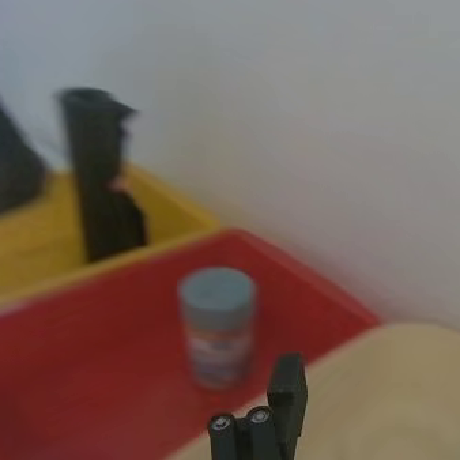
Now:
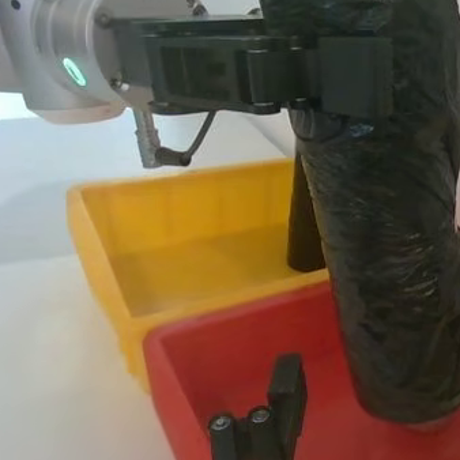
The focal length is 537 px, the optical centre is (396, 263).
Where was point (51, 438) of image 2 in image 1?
out of view
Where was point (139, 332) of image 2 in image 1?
out of view
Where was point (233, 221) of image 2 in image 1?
[22, 237]
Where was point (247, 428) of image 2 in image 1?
on the gripper
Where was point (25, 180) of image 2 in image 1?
out of view
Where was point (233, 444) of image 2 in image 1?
on the gripper
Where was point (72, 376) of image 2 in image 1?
out of view
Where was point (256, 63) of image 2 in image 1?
out of view
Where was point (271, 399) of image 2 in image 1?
on the gripper
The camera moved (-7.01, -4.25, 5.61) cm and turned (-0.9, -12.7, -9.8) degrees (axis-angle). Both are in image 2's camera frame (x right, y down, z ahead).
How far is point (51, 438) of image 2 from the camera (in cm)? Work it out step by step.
Same point in image 1: out of view, so can't triangulate
Depth ≈ 32.2 cm
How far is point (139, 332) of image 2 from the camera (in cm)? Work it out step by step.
Same point in image 1: out of view, so can't triangulate
Depth ≈ 30.8 cm
